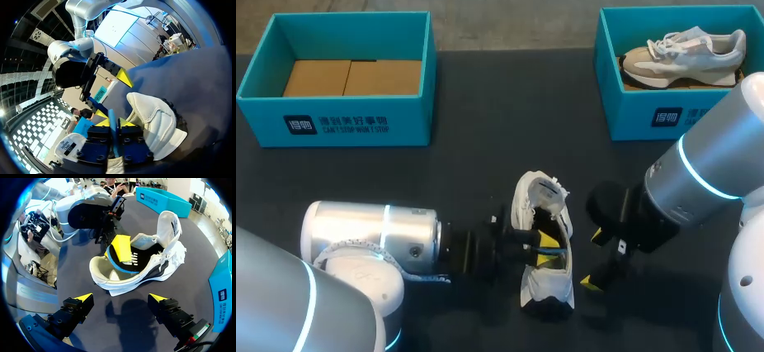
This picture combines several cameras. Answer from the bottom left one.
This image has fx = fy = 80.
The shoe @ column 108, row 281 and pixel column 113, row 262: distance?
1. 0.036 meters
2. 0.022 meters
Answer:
1
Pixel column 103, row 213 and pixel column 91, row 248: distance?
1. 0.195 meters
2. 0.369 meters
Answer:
1
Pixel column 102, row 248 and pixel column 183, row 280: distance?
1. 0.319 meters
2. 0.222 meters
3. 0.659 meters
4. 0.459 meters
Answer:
1
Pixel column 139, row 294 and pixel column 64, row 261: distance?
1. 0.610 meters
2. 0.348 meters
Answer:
2
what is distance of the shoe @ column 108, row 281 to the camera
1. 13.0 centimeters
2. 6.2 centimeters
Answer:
1
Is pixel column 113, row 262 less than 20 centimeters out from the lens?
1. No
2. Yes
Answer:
2
